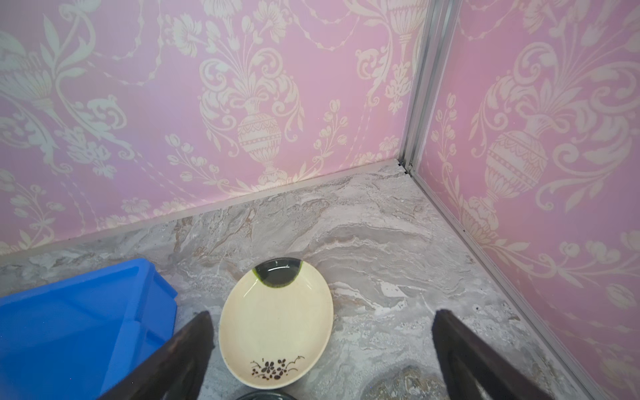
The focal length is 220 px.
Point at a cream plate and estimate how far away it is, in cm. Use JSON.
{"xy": [276, 318], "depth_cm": 31.2}
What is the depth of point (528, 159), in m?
0.297
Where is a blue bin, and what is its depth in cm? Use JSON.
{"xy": [83, 327], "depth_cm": 30.9}
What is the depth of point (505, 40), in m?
0.292
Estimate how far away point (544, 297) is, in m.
0.313
